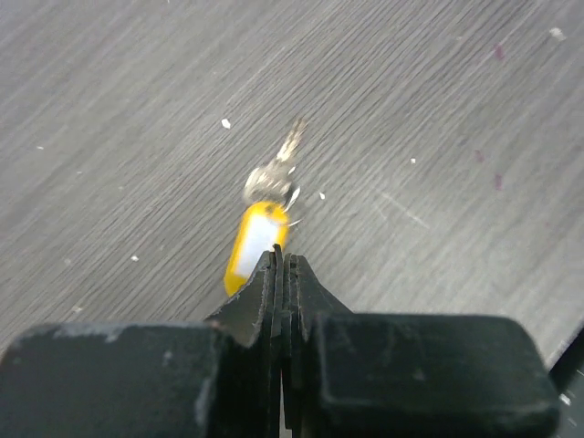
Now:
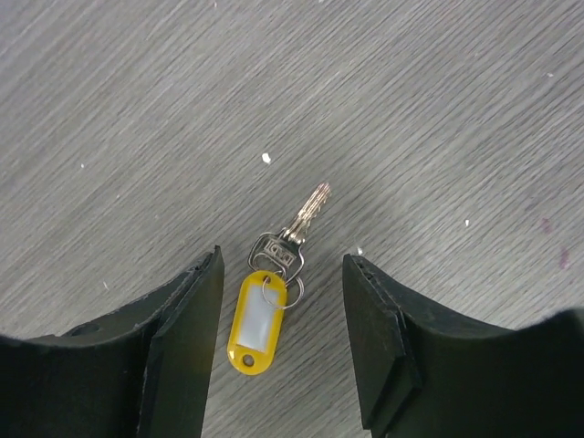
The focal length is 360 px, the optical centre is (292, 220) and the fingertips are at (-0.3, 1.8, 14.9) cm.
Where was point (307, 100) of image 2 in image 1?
[259, 72]
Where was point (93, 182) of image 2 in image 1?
[53, 163]
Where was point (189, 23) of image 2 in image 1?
[144, 15]
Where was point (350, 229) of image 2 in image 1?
[311, 177]
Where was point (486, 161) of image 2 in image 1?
[420, 109]
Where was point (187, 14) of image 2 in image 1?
[142, 8]
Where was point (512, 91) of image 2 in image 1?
[431, 52]
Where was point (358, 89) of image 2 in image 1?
[302, 60]
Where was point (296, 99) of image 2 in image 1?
[248, 72]
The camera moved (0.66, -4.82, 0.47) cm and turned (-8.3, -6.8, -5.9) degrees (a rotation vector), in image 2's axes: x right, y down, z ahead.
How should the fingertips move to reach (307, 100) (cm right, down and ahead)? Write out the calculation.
Match in image 1: (259, 72)
Lens distortion: small
Corrected for the turn = (259, 72) rotated by (8.3, 6.8, 5.9) degrees = (320, 6)
Disparity in y = 6 - 100 = -94 px
Pixels from centre = 6 - 220 = -214 px
Depth = (focal length · move down - pixels from centre · move ahead) / disparity = (360 · (-4.82) - (-214) · 0.47) / (-94) = (-1735.2 - (-100.58)) / (-94) = -1634.62 / (-94) = 17.4 cm
Right of the camera = (x - centre x) · depth / focal length = (307 - 292) · 17.4 / 360 = 0.7 cm
Down from the camera = (y - centre y) · depth / focal length = (100 - 220) · 17.4 / 360 = -5.8 cm
From the fingertips = (right, down, depth) - fingertips = (0.7, -5.8, 17.4) - (-0.3, 1.8, 14.9) = (1.0, -7.6, 2.5) cm
Between the fingers? no
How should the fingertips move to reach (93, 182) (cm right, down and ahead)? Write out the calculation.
Match in image 1: (53, 163)
Lens distortion: small
Corrected for the turn = (53, 163) rotated by (8.3, 6.8, 5.9) degrees = (112, 92)
Disparity in y = 92 - 182 = -90 px
Pixels from centre = 92 - 220 = -128 px
Depth = (focal length · move down - pixels from centre · move ahead) / disparity = (360 · (-4.82) - (-128) · 0.47) / (-90) = (-1735.2 - (-60.16)) / (-90) = -1675.04 / (-90) = 18.6 cm
Right of the camera ≈ -10.4 cm
Down from the camera ≈ -2.0 cm
From the fingertips = (right, down, depth) - fingertips = (-10.4, -2.0, 18.6) - (-0.3, 1.8, 14.9) = (-10.1, -3.8, 3.7) cm
Between the fingers? no
